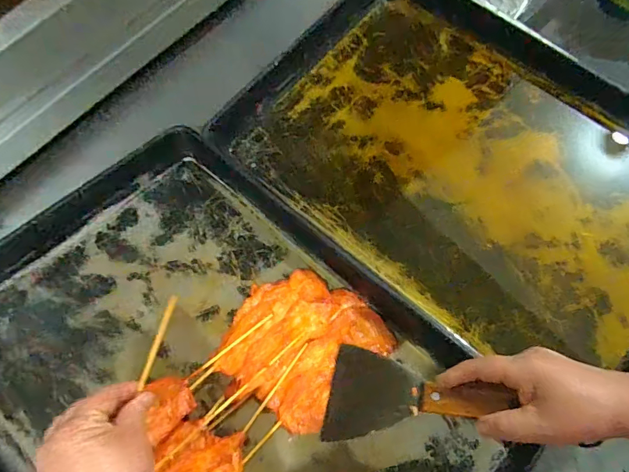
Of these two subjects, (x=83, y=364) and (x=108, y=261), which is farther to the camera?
(x=108, y=261)

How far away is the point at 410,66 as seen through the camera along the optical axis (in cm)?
64.9

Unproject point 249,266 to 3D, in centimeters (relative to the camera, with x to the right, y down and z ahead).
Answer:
(-7.8, 4.1, 58.9)

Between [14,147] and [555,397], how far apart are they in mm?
792

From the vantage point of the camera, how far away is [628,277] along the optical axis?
482mm

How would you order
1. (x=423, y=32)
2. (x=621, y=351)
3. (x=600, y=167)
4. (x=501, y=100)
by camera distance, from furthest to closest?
1. (x=423, y=32)
2. (x=501, y=100)
3. (x=600, y=167)
4. (x=621, y=351)

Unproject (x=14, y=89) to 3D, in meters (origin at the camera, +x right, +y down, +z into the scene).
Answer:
(-0.403, -0.198, 0.707)

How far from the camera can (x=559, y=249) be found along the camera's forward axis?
1.686 ft

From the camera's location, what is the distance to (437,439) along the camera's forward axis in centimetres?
46.1

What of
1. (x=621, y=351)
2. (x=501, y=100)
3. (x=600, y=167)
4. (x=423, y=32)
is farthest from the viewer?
(x=423, y=32)

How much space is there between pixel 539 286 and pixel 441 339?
141mm

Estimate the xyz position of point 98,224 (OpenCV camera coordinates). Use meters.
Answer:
(-0.273, -0.012, 0.634)

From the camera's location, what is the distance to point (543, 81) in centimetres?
60.0

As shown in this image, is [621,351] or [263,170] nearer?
[621,351]

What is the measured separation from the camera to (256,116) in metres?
0.664

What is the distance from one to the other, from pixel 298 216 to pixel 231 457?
0.299 meters

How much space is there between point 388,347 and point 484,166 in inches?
10.89

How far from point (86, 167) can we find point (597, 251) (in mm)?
790

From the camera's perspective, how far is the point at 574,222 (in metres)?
0.525

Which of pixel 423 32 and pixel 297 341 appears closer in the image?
pixel 297 341

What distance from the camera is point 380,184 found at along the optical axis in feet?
1.966

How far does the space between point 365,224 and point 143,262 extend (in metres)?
0.288

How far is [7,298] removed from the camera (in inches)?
23.20
